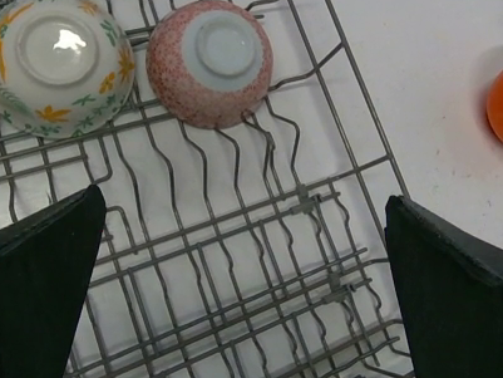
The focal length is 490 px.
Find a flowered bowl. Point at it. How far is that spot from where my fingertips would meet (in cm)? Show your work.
Where the fingertips would meet: pixel (243, 203), depth: about 14.9 cm
Flowered bowl: pixel (210, 54), depth: about 39.5 cm
Ahead = object depth - fingertip depth = 39.5 - 14.9 = 24.6 cm
Right of the fingertips: about -3.6 cm
Down from the fingertips: about -9.0 cm
Total distance = sqrt(ahead^2 + right^2 + down^2) = sqrt(24.6^2 + (-3.6)^2 + (-9.0)^2) = 26.4 cm
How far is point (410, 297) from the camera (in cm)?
12.2
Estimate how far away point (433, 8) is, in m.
0.569
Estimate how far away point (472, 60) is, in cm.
56.8
